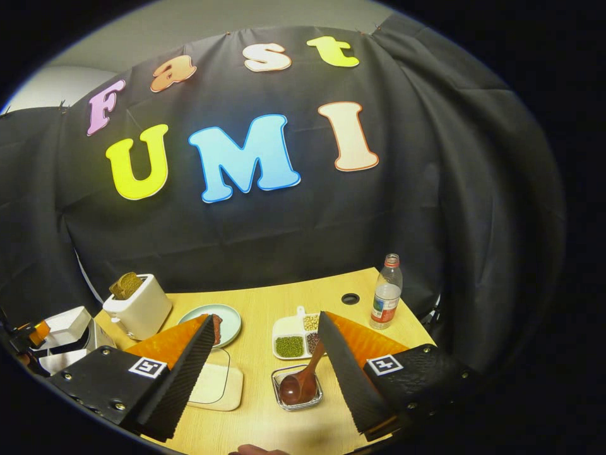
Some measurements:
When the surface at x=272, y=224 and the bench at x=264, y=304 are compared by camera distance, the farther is the surface at x=272, y=224.
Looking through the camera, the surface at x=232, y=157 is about 64.7cm away.
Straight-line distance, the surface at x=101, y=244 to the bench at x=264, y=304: 81.7cm.
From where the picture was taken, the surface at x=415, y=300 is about 78.2cm away.
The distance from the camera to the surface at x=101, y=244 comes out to 58.7cm.
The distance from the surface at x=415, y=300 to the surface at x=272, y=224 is 74.9cm.
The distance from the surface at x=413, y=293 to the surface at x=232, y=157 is 97.6cm.
